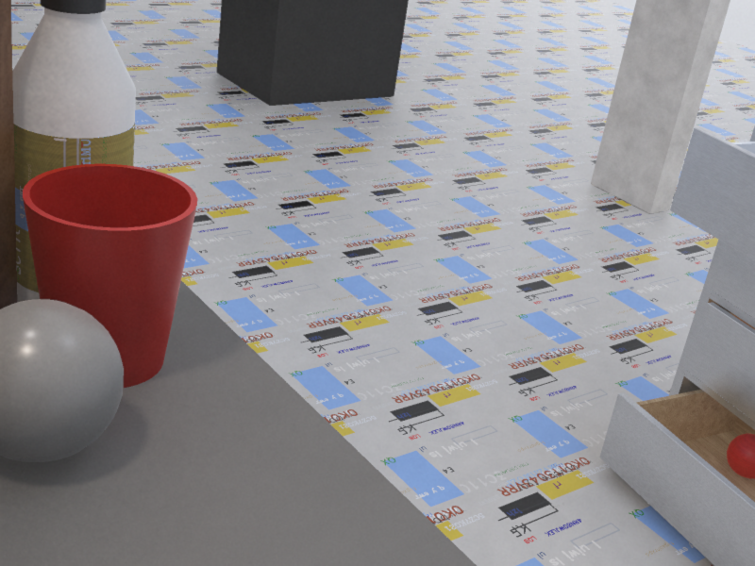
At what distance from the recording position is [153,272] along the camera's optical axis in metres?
0.453

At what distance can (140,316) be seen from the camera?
0.462m

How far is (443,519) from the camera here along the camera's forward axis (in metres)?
1.480

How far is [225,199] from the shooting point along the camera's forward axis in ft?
7.921

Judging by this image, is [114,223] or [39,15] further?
[39,15]

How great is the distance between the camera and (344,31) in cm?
314.2

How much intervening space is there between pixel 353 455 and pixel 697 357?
1.266m

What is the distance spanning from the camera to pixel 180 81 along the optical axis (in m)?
3.199

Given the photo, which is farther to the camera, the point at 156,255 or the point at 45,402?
the point at 156,255

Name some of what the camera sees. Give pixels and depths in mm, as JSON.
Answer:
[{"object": "cup", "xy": [113, 258], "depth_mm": 439}]

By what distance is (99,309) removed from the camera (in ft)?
1.485

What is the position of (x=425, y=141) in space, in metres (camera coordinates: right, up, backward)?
(0.140, 0.416, -3.005)

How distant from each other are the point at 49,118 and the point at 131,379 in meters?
0.129

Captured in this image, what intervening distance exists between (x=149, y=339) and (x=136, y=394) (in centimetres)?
2.8

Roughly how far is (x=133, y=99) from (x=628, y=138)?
2.390 metres

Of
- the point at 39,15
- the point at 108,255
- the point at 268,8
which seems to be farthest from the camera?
the point at 39,15

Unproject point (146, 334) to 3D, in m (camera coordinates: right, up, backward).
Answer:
(-0.107, -0.024, -0.472)

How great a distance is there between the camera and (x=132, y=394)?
478 mm
